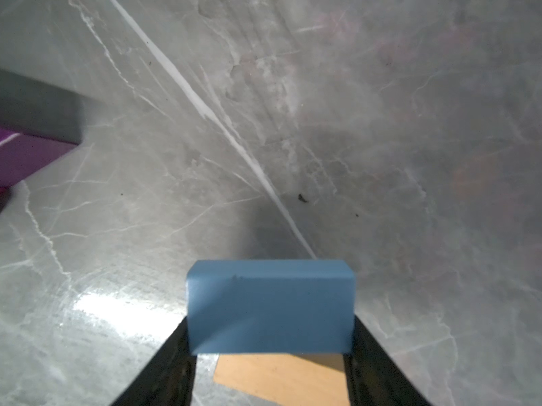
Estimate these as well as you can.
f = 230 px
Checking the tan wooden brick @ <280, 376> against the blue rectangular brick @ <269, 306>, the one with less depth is the blue rectangular brick.
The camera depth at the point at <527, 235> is 5.4 inches.
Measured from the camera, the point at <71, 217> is 4.4 inches away.
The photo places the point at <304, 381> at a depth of 4.5 inches.
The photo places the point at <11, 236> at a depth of 4.4 inches.
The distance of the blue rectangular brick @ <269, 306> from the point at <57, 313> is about 4.8 inches.
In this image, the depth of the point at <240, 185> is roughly 4.7 inches.
